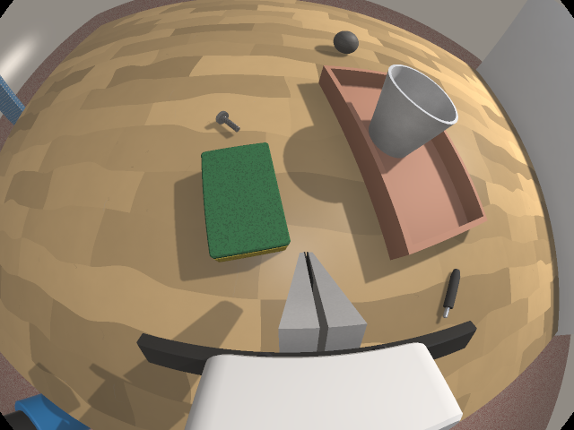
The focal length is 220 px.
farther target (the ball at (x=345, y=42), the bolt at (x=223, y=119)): The ball
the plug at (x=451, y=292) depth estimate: 164 millimeters
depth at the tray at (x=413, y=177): 209 millimeters
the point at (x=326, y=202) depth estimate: 189 millimeters
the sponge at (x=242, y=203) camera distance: 151 millimeters
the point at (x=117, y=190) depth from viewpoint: 168 millimeters
